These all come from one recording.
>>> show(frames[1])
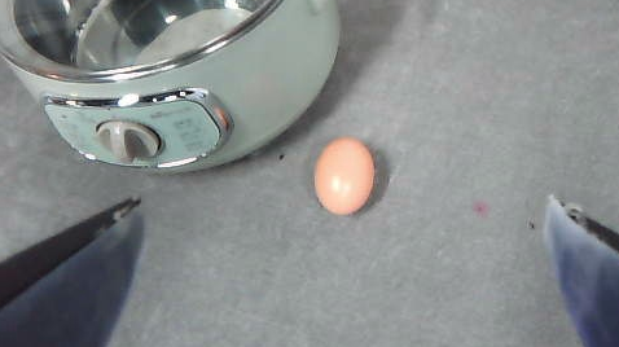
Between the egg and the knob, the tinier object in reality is the knob.
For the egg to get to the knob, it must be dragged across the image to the left.
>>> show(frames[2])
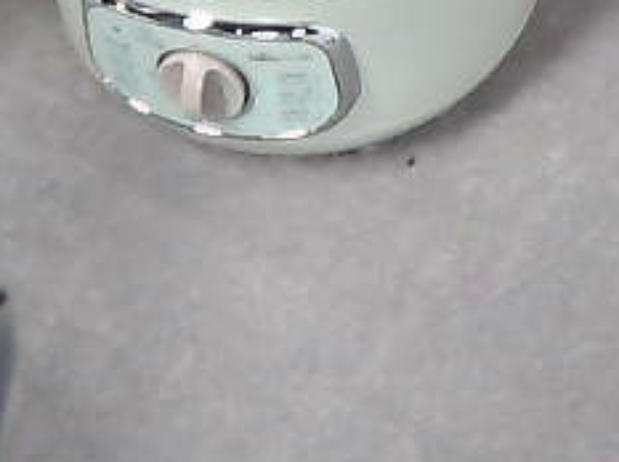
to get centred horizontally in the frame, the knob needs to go right.
